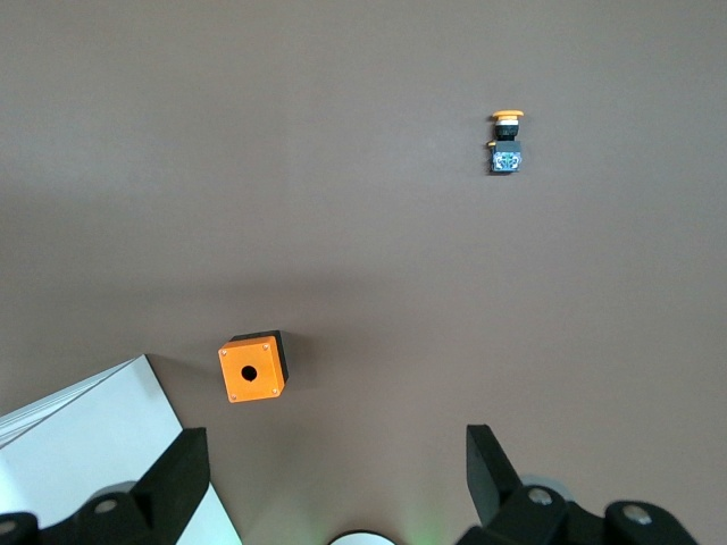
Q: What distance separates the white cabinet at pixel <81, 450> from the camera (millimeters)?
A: 477
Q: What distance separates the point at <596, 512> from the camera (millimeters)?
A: 675
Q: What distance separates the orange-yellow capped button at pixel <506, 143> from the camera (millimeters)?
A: 565
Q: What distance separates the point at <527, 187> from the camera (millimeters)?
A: 599
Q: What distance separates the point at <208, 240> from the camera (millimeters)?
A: 630
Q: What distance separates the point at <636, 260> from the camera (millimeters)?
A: 609
